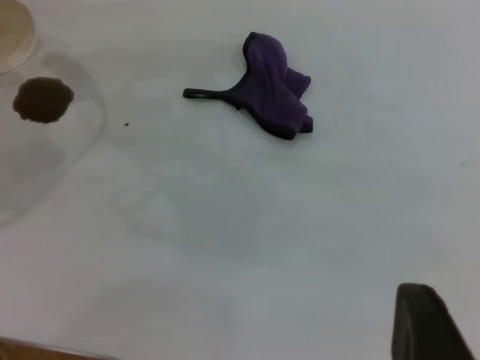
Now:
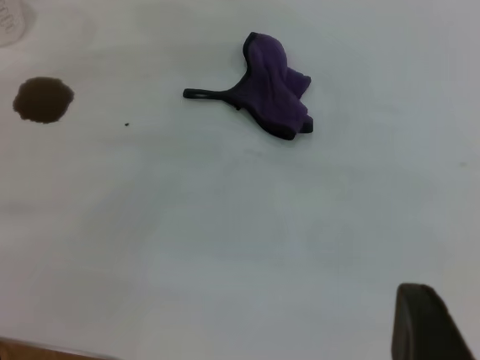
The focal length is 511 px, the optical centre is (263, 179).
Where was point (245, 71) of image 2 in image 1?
[245, 71]
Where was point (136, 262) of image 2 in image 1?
[136, 262]
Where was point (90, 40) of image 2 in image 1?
[90, 40]
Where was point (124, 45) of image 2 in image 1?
[124, 45]
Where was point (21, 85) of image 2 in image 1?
[21, 85]
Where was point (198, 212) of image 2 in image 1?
[198, 212]
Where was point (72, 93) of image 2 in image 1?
[72, 93]
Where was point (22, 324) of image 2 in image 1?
[22, 324]
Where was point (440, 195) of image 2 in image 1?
[439, 195]
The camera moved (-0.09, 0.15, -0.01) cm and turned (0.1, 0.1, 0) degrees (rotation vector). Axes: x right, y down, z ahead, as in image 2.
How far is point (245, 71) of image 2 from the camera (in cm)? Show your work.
In image 1: (245, 71)
Lens distortion: small
With the camera's turn undone = (245, 71) rotated by (-0.1, -0.1, 0) degrees = (244, 72)
Parallax in x = 244 - 245 = -1 px, too small to triangulate
Estimated depth ~ 62.3 cm
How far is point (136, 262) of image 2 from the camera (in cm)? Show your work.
In image 1: (136, 262)
Lens distortion: small
With the camera's turn undone = (136, 262) rotated by (-0.1, -0.1, 0) degrees = (135, 263)
Parallax in x = 135 - 136 = -1 px, too small to triangulate
Estimated depth ~ 49.3 cm
